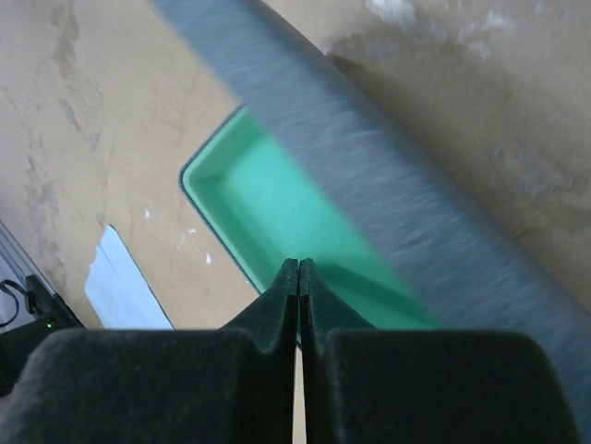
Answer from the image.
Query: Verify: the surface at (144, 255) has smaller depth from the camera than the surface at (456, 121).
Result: No
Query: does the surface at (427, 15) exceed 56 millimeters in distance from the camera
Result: Yes
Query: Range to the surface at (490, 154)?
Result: Estimated at 121 millimeters.
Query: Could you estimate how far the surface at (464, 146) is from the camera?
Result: Estimated at 125 millimeters.
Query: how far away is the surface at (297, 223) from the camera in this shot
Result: Somewhere near 152 millimeters.
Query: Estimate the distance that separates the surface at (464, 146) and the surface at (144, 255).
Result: Approximately 252 millimeters.
